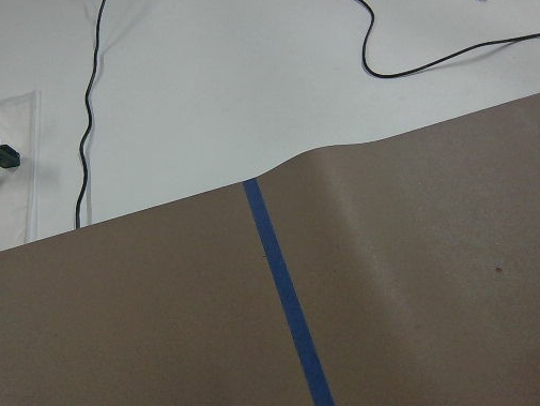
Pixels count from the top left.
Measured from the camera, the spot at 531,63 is 54.1 cm away.
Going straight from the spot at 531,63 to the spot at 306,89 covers 24.0 cm.
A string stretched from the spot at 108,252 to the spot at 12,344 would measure 8.0 cm.
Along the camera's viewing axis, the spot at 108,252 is 33.1 cm out.
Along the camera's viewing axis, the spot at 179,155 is 51.8 cm out.
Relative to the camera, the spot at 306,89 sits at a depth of 55.5 cm.
